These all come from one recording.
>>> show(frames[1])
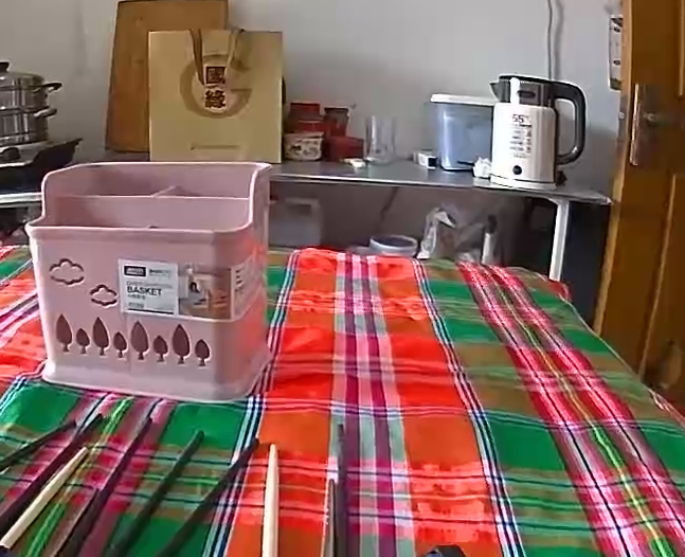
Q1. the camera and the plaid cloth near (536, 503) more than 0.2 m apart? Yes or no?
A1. Yes.

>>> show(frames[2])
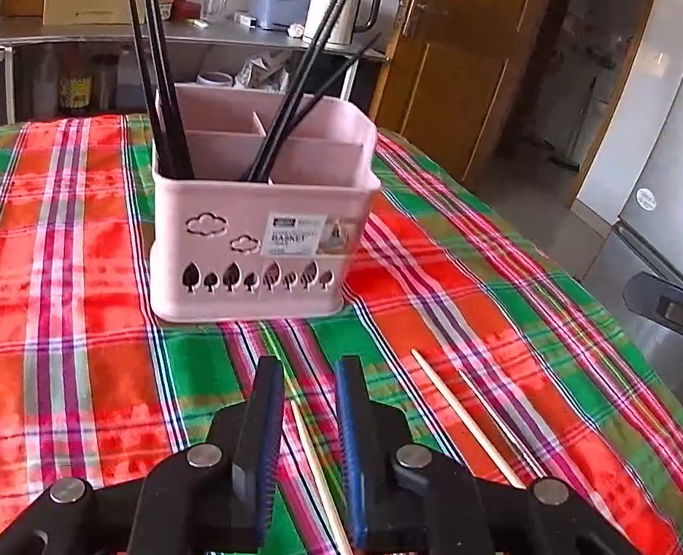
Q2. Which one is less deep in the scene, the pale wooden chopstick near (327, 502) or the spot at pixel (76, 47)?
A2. The pale wooden chopstick near (327, 502).

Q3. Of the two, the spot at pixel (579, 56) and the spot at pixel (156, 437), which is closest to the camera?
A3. The spot at pixel (156, 437).

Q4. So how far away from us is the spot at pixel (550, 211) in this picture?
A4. 2.66 m.

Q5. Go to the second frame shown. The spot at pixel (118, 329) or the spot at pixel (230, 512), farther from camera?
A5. The spot at pixel (118, 329).

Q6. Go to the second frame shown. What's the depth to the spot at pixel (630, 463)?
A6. 0.29 m.

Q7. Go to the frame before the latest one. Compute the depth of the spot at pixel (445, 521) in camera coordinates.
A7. 0.29 m.

